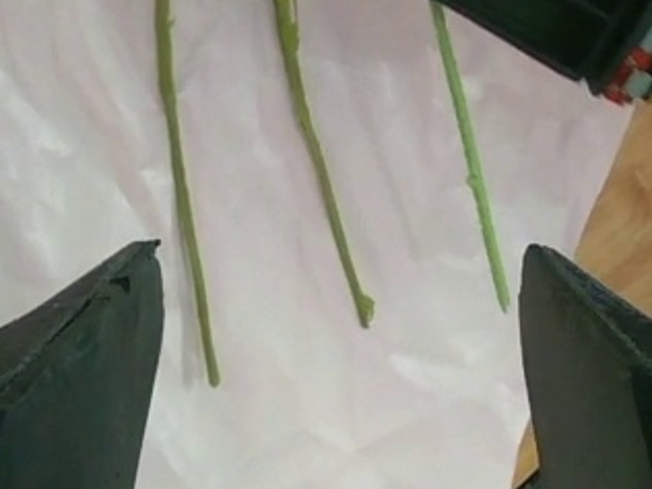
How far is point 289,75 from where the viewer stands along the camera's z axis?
0.415 metres

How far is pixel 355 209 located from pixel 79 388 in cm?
34.1

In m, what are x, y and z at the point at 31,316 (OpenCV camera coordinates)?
(-0.035, 0.008, 0.108)

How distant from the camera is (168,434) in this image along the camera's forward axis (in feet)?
1.127

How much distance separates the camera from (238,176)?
15.22 inches

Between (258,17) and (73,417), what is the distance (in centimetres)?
33.0

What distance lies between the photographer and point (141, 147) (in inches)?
13.83

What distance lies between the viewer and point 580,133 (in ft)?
1.779

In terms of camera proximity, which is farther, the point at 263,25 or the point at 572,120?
the point at 572,120

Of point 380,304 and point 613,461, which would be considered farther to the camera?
point 380,304

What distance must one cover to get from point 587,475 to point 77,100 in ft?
0.878

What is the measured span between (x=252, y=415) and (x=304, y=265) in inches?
2.86

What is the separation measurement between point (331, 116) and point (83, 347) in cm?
34.0

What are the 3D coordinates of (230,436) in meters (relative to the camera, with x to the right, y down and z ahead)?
(-0.038, 0.075, 0.365)

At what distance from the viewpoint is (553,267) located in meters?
0.134

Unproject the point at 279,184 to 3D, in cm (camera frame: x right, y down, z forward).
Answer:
(-2.1, -2.8, 40.4)

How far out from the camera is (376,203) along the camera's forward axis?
452mm

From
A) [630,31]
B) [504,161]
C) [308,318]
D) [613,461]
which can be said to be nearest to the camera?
[613,461]

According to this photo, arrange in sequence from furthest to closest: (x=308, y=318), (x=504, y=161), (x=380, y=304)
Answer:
(x=504, y=161) → (x=380, y=304) → (x=308, y=318)

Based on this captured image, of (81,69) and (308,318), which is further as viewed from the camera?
(308,318)

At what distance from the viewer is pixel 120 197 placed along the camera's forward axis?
0.341 meters

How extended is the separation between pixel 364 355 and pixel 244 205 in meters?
0.097

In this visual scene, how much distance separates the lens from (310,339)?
1.328ft
